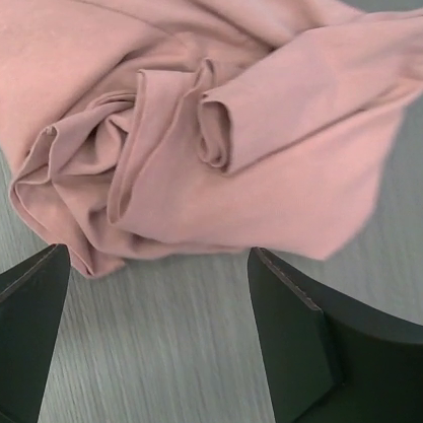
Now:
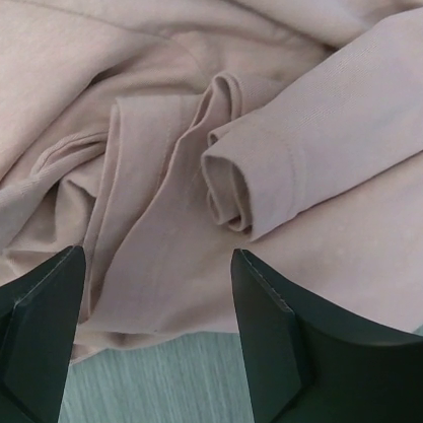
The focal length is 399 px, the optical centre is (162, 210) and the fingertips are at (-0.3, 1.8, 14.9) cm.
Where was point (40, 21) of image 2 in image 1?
[93, 15]
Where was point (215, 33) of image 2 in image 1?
[201, 35]
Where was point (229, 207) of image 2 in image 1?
[214, 148]
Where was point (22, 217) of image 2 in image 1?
[79, 141]
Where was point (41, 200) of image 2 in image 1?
[89, 133]
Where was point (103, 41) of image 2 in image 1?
[134, 30]
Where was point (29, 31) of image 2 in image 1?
[86, 21]
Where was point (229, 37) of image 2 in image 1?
[210, 38]
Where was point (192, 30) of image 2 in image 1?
[187, 31]
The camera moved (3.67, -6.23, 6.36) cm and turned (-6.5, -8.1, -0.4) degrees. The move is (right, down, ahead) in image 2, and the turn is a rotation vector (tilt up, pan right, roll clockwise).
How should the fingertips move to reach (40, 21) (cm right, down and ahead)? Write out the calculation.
Match in image 1: (93, 15)
Lens distortion: small
Corrected for the turn = (93, 15) rotated by (6.5, 8.1, 0.4) degrees = (149, -42)
Parallax in x = 149 − 40 = 109 px
Pixels from centre = 149 − 162 = -13 px
Depth = (focal length × move right − pixels from centre × move ahead) / parallax = (399 × 3.67 − (-13) × 6.36) / 109 = (1464.33 − (-82.68)) / 109 = 1547.01 / 109 = 14.2 cm
Right of the camera ≈ -4.4 cm
Down from the camera ≈ -6.8 cm
Offset = (right, down, depth) − fingertips = (-4.4, -6.8, 14.2) − (-0.3, 1.8, 14.9) = (-4.1, -8.6, -0.7) cm
Between the fingers? no
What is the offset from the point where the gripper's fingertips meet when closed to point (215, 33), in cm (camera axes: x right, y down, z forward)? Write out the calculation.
Match in image 1: (201, 35)
Lens distortion: small
Corrected for the turn = (201, 35) rotated by (6.5, 8.1, 0.4) degrees = (265, -27)
Parallax in y = -27 − 33 = -60 px
Pixels from centre = -27 − 210 = -237 px
Depth = (focal length × move down − pixels from centre × move ahead) / parallax = (399 × (-6.23) − (-237) × 6.36) / (-60) = (-2485.77 − (-1507.32)) / (-60) = -978.45 / (-60) = 16.3 cm
Right of the camera = (x − centre x) × depth / focal length = (215 − 162) × 16.3 / 399 = 2.2 cm
Down from the camera = (y − centre y) × depth / focal length = (33 − 210) × 16.3 / 399 = -7.2 cm
Offset = (right, down, depth) − fingertips = (2.2, -7.2, 16.3) − (-0.3, 1.8, 14.9) = (2.5, -9.0, 1.4) cm
Between the fingers? no
